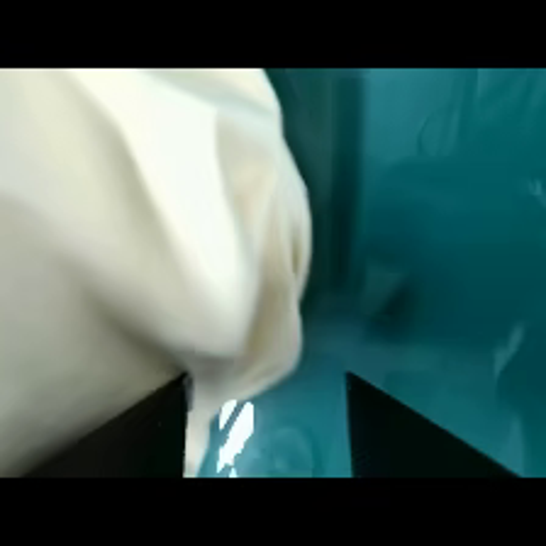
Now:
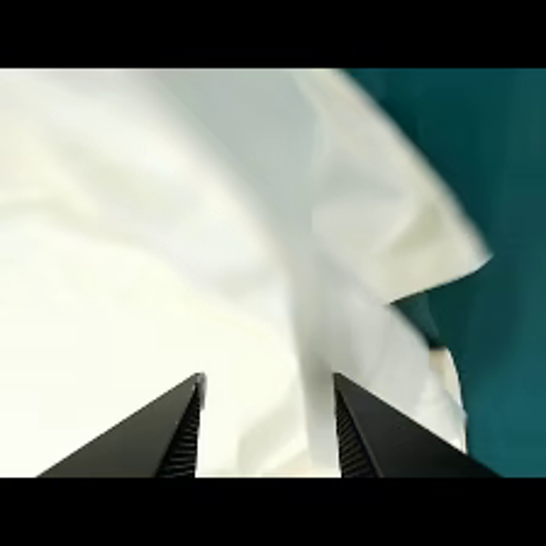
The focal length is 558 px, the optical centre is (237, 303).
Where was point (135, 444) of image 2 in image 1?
on the gripper
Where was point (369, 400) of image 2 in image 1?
on the gripper
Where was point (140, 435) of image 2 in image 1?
on the gripper
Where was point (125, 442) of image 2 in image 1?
on the gripper
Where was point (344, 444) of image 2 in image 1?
on the gripper
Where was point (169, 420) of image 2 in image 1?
on the gripper
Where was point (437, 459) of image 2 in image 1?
on the gripper
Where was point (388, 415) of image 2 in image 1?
on the gripper
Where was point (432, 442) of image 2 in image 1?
on the gripper
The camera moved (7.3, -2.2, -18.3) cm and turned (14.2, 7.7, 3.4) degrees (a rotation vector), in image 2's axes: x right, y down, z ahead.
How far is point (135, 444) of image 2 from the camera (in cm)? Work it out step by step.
Match in image 1: it moves with the camera, so can't triangulate
Estimated depth: about 11.6 cm
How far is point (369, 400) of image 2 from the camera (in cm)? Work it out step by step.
Match in image 1: it moves with the camera, so can't triangulate
Estimated depth: about 14.3 cm
